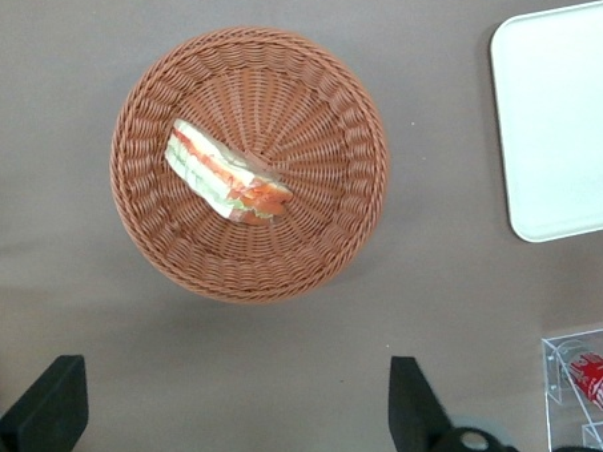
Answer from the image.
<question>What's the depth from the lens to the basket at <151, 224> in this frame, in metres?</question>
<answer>The basket at <151, 224> is at a depth of 0.57 metres.</answer>
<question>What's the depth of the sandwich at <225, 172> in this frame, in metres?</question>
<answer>The sandwich at <225, 172> is at a depth of 0.48 metres.</answer>
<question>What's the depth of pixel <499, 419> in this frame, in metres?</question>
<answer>Pixel <499, 419> is at a depth of 0.69 metres.</answer>
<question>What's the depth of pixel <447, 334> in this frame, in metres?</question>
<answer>Pixel <447, 334> is at a depth of 0.66 metres.</answer>
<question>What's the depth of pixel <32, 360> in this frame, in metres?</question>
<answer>Pixel <32, 360> is at a depth of 0.63 metres.</answer>
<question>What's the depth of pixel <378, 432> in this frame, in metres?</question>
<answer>Pixel <378, 432> is at a depth of 0.68 metres.</answer>
